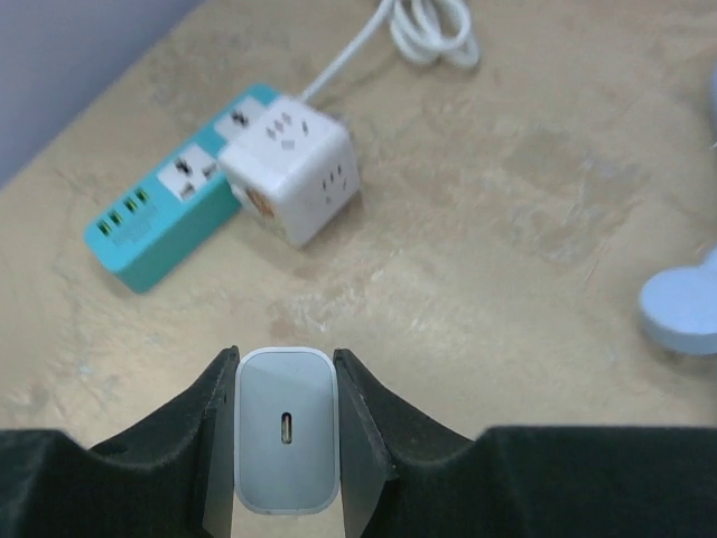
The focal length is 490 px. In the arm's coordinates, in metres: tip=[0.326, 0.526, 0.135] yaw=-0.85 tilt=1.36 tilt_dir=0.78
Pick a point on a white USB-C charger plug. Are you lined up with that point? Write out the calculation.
White USB-C charger plug: at (287, 448)
Spot straight below the gripper: (288, 361)
Gap right in the picture ≈ 0.003 m
Gap up in the picture ≈ -0.028 m
Picture right, in the arm's axes = (cos(yaw), sin(yaw)) = (cos(-0.85), sin(-0.85)) = (0.660, -0.751)
Picture up, in the arm's axes = (-sin(yaw), cos(yaw)) = (0.751, 0.660)
Move = gap right · picture right + gap up · picture up = 0.003 · (0.660, -0.751) + (-0.028) · (0.751, 0.660) = (-0.019, -0.021) m
Target = tip + move = (0.326, 0.526) + (-0.019, -0.021) = (0.307, 0.505) m
Length of the move = √((-0.019)² + (-0.021)²) = 0.028 m
Lined up (within 0.02 m)? 0.028 ≥ 0.02, so no
